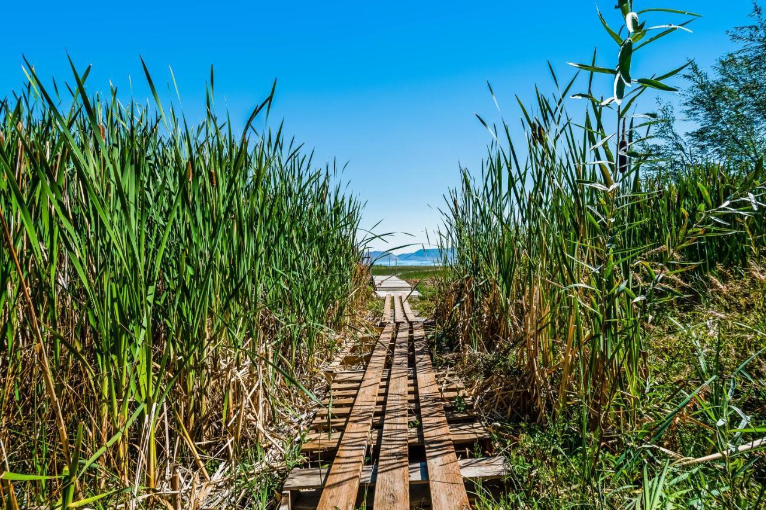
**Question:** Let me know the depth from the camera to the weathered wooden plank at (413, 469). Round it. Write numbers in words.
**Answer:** seven feet

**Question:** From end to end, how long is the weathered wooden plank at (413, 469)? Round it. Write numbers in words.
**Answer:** three feet

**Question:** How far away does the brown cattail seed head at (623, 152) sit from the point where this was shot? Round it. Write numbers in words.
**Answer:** six feet

